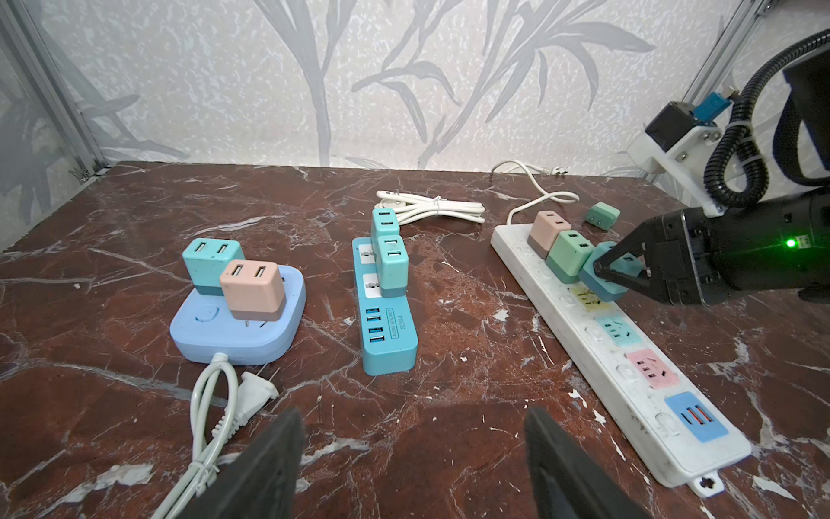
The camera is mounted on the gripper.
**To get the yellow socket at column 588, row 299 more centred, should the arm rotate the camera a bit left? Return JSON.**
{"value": "no"}

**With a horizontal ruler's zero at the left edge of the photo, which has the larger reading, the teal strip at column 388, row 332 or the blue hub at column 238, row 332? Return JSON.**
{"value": "the teal strip"}

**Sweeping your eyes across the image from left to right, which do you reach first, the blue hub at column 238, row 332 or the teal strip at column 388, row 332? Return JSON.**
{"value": "the blue hub"}

